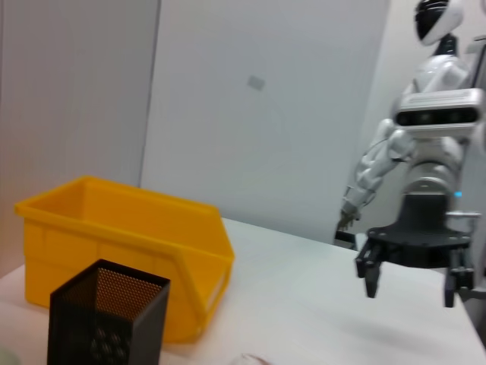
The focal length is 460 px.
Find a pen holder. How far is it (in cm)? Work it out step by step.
Position in the image: (107, 315)
Edges: (49, 310), (165, 316)
Apparent size = √((165 − 49)² + (316 − 310)²) = 116 px
Physical size ≈ 9.7 cm
Depth = focal length × physical size ÷ apparent size = 460 × 9.7 ÷ 116 = 38.5 cm
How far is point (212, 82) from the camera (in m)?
0.868
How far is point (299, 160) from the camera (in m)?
0.879
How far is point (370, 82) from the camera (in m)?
0.830
